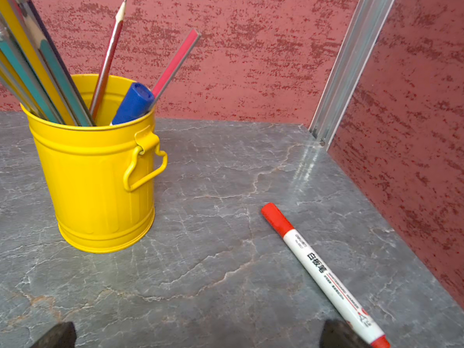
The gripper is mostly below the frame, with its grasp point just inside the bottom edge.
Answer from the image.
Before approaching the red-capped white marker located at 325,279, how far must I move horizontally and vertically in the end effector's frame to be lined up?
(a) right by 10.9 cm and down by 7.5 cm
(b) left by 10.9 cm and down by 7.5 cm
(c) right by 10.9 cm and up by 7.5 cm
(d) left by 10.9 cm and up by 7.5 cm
a
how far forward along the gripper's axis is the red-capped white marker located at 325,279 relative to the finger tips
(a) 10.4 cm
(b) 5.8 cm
a
